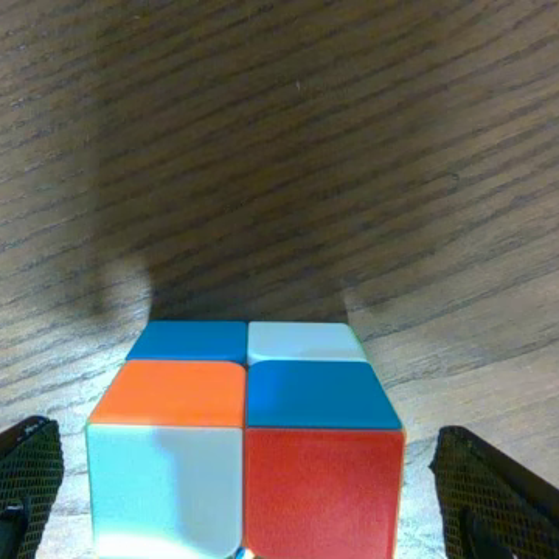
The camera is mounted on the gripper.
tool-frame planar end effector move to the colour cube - 0.001 m right; 0.015 m up
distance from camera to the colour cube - 0.075 m
